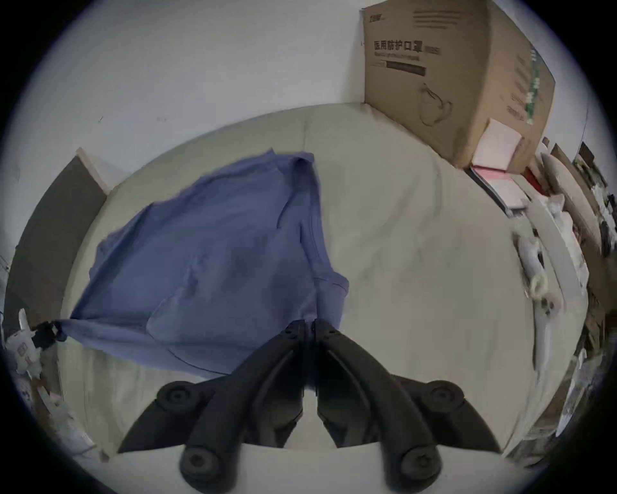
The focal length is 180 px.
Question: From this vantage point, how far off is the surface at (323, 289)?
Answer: It's 17.8 cm away.

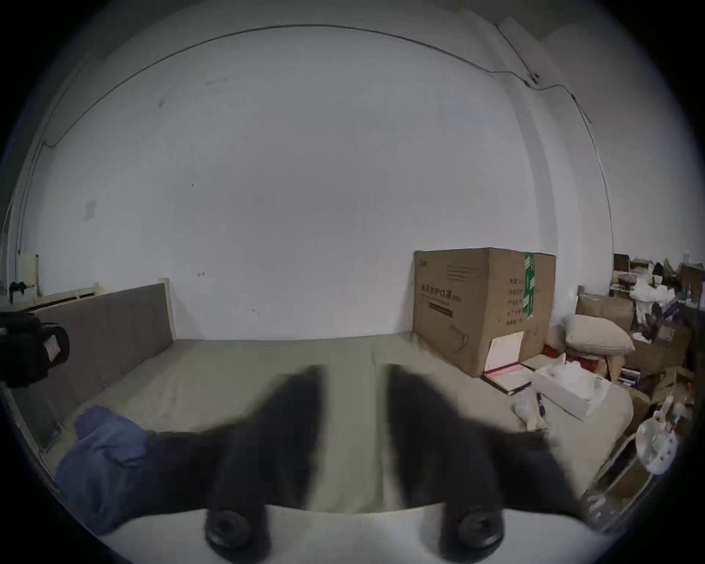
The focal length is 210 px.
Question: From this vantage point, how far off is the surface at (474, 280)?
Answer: It's 69.6 cm away.

